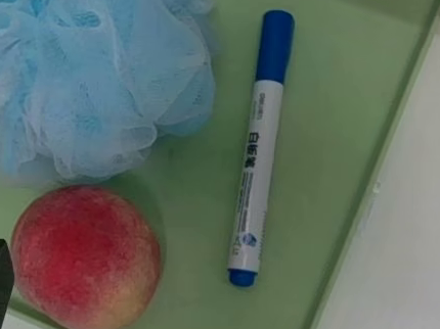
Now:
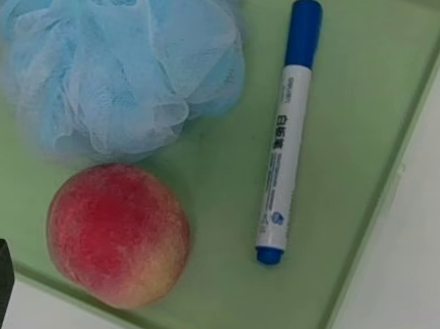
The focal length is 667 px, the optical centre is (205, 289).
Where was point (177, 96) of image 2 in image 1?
[145, 119]
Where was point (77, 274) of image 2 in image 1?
[43, 304]
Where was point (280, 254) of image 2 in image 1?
[254, 277]
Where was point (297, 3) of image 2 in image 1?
[267, 15]
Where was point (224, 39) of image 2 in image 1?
[193, 61]
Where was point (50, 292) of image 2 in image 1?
[24, 319]
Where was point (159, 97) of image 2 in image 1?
[125, 121]
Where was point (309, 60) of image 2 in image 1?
[281, 75]
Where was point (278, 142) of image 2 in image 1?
[250, 161]
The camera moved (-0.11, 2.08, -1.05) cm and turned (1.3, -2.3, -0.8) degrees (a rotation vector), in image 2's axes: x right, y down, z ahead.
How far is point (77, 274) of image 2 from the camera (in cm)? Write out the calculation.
Same point in image 1: (43, 304)
Lens distortion: small
With the camera's turn undone = (43, 304) rotated by (-1.3, 2.3, 0.8) degrees = (71, 317)
Disparity in y = 317 - 274 = 43 px
Pixels from centre = 317 - 289 = 28 px
Depth = (focal length · move down - pixels from centre · move ahead) / disparity = (667 · 2.08 - 28 · (-1.05)) / 43 = (1387.36 - (-29.4)) / 43 = 1416.76 / 43 = 32.9 cm
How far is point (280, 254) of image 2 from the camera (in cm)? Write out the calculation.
Same point in image 1: (254, 277)
Lens distortion: small
With the camera's turn undone = (254, 277) rotated by (-1.3, 2.3, 0.8) degrees = (281, 293)
Disparity in y = 293 - 254 = 39 px
Pixels from centre = 293 - 289 = 4 px
Depth = (focal length · move down - pixels from centre · move ahead) / disparity = (667 · 2.08 - 4 · (-1.05)) / 39 = (1387.36 - (-4.2)) / 39 = 1391.56 / 39 = 35.7 cm
